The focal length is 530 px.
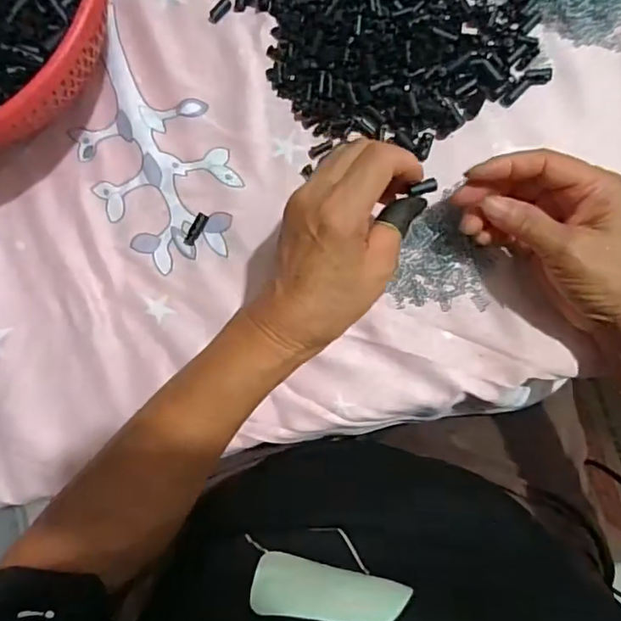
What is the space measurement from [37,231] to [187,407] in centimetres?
22.4

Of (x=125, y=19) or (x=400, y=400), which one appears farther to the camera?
(x=125, y=19)

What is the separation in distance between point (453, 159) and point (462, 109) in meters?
0.037

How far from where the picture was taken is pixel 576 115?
0.383m

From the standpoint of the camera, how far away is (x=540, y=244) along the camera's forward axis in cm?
32.2

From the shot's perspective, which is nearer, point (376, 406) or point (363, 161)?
point (363, 161)

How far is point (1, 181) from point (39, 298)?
0.111 meters

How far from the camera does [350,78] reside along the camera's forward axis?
0.390m

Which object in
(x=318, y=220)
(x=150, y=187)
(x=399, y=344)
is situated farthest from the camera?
(x=150, y=187)

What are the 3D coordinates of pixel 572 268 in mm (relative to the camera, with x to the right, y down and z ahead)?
(154, -25, 315)

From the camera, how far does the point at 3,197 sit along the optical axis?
440 millimetres

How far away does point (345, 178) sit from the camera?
28.7 cm

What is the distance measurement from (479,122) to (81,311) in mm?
333

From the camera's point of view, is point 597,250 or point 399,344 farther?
point 399,344

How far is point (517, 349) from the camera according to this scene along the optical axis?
0.371 m

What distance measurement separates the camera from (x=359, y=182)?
285 millimetres

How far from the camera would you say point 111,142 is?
0.422 metres

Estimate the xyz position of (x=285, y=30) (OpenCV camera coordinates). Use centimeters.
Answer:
(-2.0, -21.8, 41.0)

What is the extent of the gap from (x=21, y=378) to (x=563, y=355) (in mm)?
403

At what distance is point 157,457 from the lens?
31.0 centimetres

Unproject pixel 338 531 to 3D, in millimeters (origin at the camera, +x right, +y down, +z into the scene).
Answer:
(16, 126, 303)

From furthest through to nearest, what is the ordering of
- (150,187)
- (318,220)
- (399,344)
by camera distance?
(150,187), (399,344), (318,220)

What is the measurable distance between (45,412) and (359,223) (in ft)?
0.942
